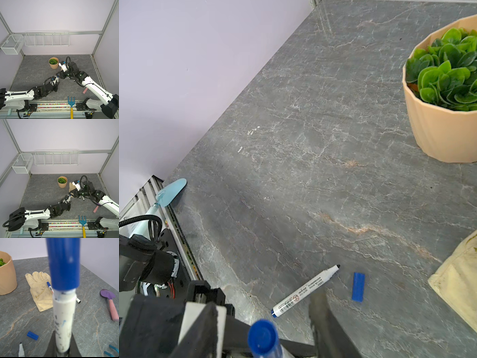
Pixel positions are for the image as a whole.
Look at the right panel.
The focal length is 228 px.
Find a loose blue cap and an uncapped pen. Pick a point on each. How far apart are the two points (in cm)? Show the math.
Loose blue cap: at (358, 287), depth ≈ 30.6 cm
Uncapped pen: at (305, 290), depth ≈ 33.6 cm
Difference in the image plane ≈ 6.7 cm
Depth difference = 33.6 - 30.6 = 3.0 cm
Straight-line distance = √(difference in the image plane² + depth difference²) = √(6.7² + 3.0²) = 7.3 cm
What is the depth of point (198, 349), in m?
0.07
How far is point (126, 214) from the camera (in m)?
0.69
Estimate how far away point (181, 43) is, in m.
0.56
